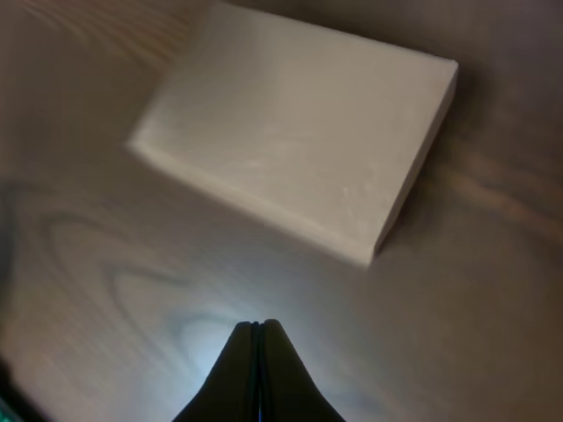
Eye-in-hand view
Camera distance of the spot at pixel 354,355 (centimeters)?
32.4 cm from the camera.
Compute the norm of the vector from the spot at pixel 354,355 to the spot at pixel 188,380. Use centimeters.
Just about 15.8 cm.
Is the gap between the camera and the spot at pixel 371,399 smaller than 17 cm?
no
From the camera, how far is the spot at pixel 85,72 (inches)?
Depth: 18.0 in.
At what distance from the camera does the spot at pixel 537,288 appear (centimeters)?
That's 30.1 cm.
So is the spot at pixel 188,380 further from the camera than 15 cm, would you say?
yes
